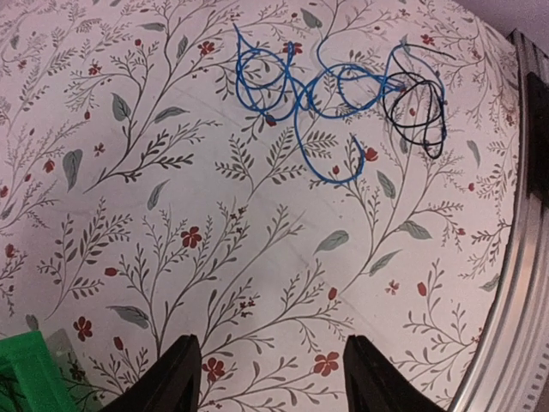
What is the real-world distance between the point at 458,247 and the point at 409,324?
2.91 inches

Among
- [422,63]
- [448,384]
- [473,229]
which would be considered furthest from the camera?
[422,63]

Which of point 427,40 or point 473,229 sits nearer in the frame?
point 473,229

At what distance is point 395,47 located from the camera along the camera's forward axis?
24.8 centimetres

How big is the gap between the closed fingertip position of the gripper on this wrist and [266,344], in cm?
8.8

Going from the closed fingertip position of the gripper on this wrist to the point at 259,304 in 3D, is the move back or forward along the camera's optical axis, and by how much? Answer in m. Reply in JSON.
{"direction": "forward", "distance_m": 0.085}

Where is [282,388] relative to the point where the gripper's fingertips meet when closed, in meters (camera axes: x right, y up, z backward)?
(0.007, -0.070, -0.071)

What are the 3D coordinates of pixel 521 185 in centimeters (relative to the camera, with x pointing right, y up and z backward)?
(25.3, 1.6, -22.2)

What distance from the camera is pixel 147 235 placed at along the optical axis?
0.602 ft

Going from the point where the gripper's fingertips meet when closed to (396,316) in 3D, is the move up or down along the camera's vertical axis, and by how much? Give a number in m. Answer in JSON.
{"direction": "down", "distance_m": 0.029}

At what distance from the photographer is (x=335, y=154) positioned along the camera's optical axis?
0.210m

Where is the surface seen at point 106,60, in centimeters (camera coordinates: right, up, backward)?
(-15.1, 13.0, -21.8)

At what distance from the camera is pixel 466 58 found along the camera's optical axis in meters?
0.260

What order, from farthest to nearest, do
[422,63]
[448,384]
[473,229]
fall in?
[422,63], [473,229], [448,384]

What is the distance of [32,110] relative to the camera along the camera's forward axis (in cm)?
20.0

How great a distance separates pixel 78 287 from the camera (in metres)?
0.169

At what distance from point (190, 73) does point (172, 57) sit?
1.03 inches

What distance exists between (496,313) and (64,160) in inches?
14.95

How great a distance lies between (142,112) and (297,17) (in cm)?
17.2

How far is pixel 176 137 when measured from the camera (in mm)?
203

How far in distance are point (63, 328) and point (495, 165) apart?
1.285 feet

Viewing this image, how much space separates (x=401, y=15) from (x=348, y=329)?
1.070ft

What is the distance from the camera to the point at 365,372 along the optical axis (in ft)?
0.232

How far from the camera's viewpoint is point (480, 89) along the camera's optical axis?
0.817ft

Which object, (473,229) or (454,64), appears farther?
(454,64)

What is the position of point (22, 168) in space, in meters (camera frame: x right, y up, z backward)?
(-0.213, 0.028, -0.186)

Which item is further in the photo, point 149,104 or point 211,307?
point 149,104
